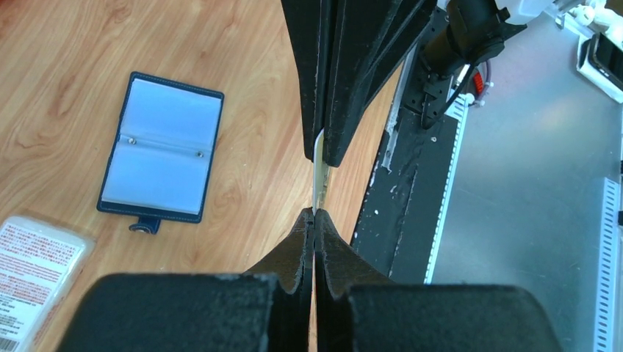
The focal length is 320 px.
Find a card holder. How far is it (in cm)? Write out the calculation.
Pixel: (154, 185)
Endpoints: (144, 231), (180, 83)
Apparent span = sqrt((180 - 144)**2 + (231 - 83)**2) = 152 px
Physical span ~ 17.1 cm
Distance = focal length * physical span / apparent span = 320 * 17.1 / 152 = 36.0 cm
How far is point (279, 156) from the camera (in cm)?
40.1
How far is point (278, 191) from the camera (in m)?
0.39
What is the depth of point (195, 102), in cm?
36.8
